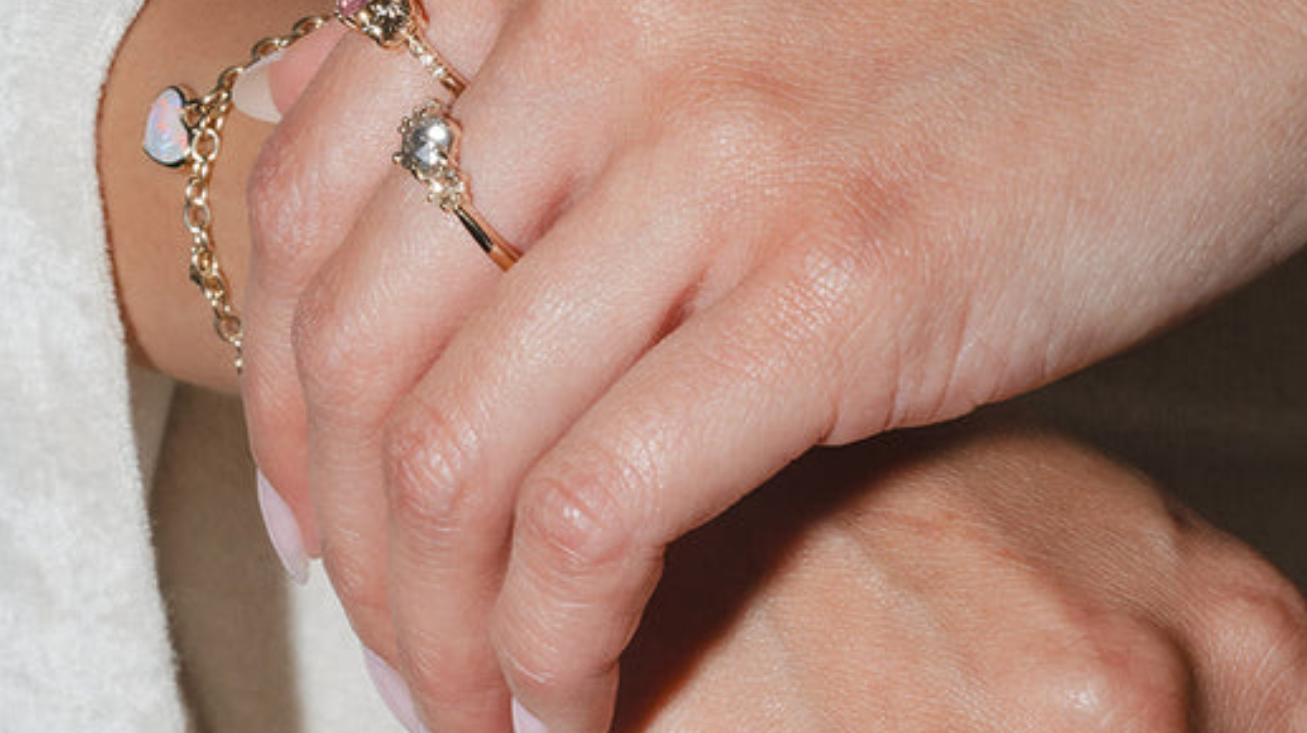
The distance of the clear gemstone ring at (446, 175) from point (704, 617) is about 6.1 cm.
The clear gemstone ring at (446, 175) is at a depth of 35.9 cm.
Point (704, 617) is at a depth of 39.5 cm.
